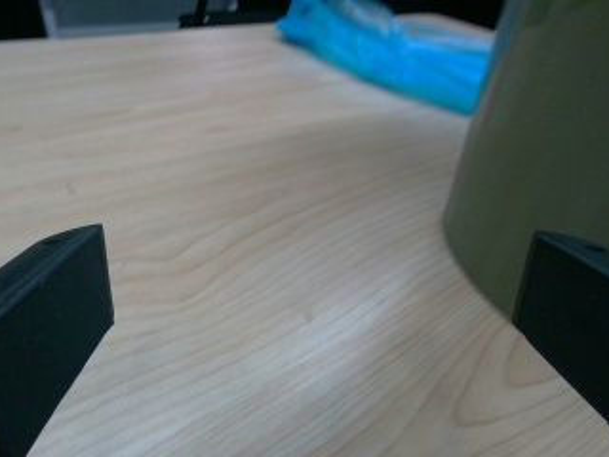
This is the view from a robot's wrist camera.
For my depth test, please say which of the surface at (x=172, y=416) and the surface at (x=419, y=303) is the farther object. The surface at (x=419, y=303) is farther.
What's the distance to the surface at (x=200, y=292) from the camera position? Somewhere near 0.168m.
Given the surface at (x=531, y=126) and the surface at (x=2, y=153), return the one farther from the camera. I'd go with the surface at (x=2, y=153).
